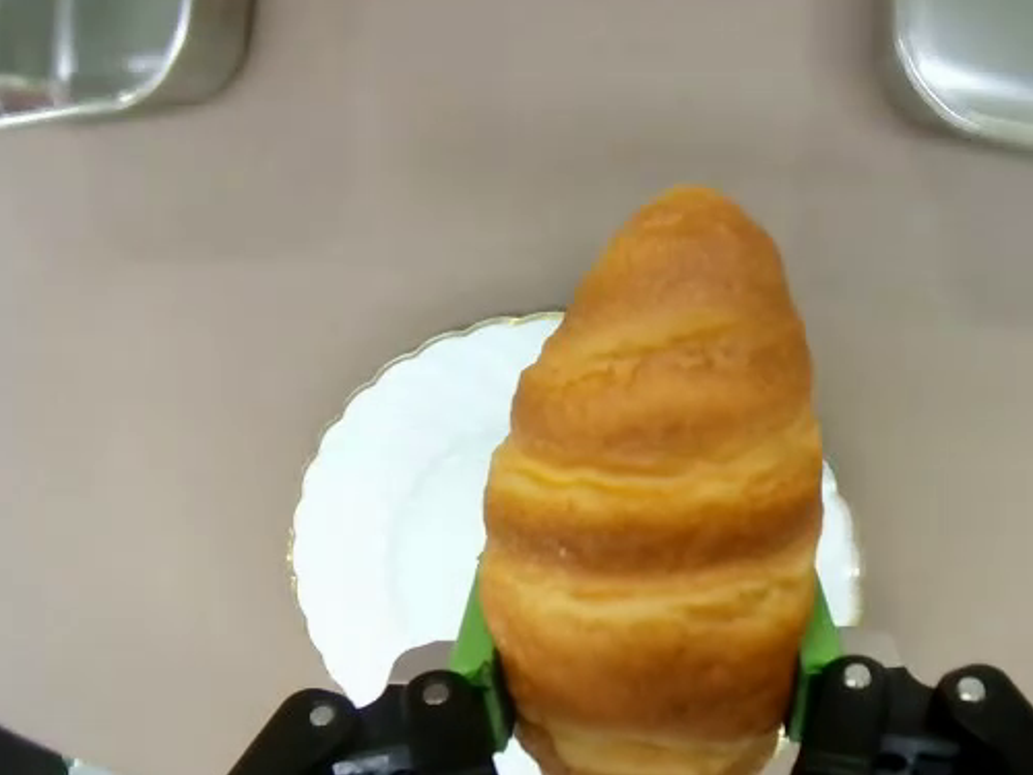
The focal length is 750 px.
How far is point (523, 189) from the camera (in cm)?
25.1
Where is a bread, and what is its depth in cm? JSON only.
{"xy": [655, 503], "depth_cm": 10.4}
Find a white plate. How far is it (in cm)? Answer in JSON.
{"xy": [389, 515], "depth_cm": 27.7}
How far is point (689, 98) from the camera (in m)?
0.24
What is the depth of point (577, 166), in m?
0.25
